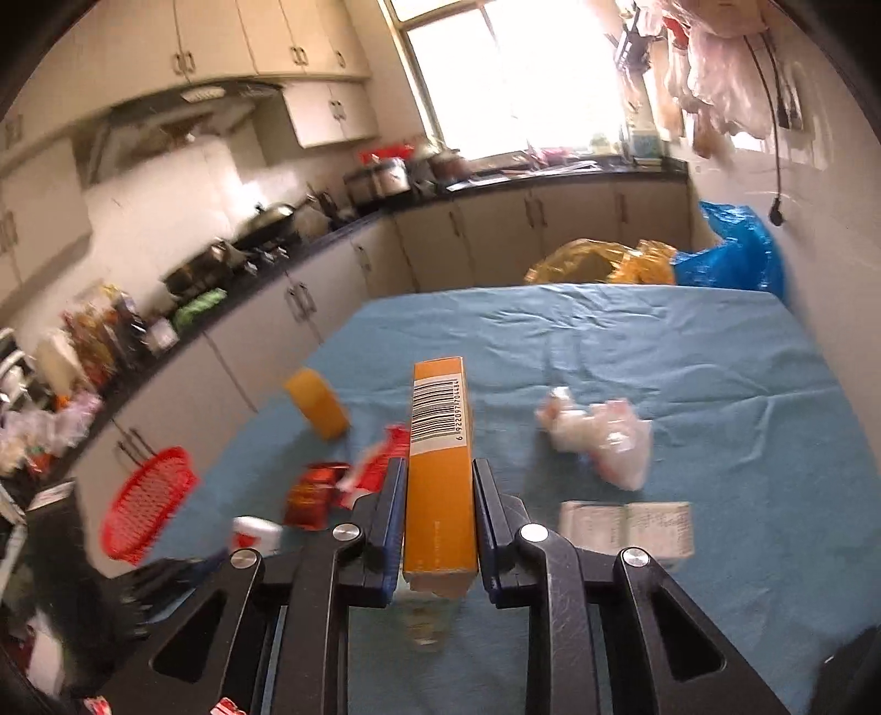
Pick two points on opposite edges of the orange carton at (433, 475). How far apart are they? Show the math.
Real span ≈ 2.1 cm
Edges: (408, 474), (472, 477)
Span in pixels = √((472 - 408)² + (477 - 474)²) = 64 px
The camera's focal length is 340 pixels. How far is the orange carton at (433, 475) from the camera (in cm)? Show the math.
Distance from the camera = focal length · real span / span in pixels = 340 · 2.1 / 64 = 11.2 cm
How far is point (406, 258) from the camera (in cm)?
173.2
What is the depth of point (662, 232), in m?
1.086
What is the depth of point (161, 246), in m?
1.016
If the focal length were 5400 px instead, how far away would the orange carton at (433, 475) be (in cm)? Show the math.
Distance from the camera = focal length · real span / span in pixels = 5400 · 2.1 / 64 = 177.2 cm
